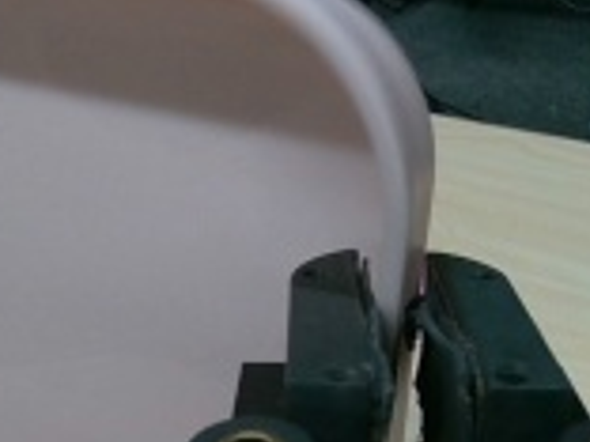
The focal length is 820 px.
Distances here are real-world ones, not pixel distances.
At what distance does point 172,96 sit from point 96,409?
7.6 cm

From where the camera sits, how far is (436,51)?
5.788ft

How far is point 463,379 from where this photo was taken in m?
0.08

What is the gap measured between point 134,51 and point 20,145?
0.04m

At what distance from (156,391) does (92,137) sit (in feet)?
0.17

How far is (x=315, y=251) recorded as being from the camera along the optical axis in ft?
0.43

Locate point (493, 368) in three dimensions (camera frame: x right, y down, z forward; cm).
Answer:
(1.9, 1.4, 7.6)

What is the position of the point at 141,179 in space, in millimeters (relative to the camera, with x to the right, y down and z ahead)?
(-27, -7, 149)

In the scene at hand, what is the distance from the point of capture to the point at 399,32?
184.2cm

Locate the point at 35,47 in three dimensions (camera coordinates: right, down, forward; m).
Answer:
(-0.046, -0.031, 0.149)

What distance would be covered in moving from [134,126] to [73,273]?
3.9cm

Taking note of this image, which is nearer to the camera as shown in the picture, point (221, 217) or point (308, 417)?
point (308, 417)

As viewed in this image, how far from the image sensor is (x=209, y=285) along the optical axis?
0.15 m

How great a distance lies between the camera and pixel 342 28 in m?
0.09

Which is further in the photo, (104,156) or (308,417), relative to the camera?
(104,156)

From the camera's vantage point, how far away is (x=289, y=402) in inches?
2.94

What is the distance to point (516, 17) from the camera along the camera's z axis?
181.6 centimetres

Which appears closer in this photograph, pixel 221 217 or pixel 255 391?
pixel 255 391

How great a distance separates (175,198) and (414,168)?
0.06m

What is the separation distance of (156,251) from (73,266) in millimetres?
24

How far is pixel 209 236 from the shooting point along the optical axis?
0.470 ft
